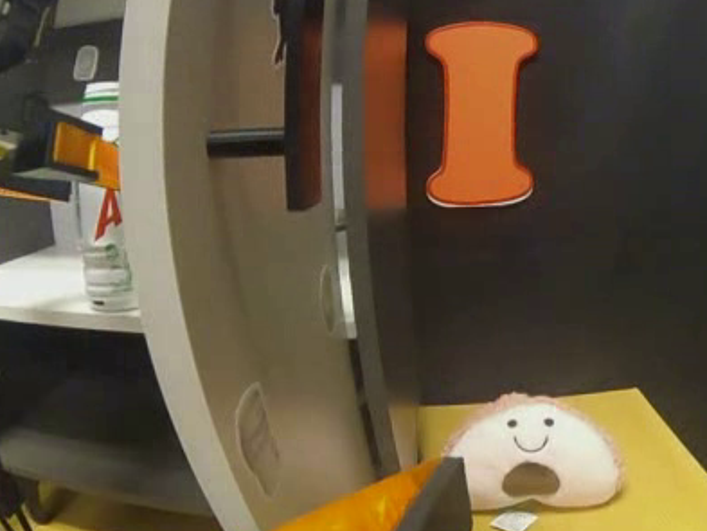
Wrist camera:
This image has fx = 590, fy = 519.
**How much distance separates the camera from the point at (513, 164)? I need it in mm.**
867 millimeters.

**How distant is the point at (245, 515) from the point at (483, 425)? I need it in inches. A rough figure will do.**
20 inches.

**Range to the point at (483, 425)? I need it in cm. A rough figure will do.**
66 centimeters.

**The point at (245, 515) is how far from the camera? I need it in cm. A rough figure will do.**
20 centimeters.

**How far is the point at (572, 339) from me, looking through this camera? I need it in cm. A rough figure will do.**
93 centimeters.

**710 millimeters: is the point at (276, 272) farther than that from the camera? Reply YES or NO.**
NO.

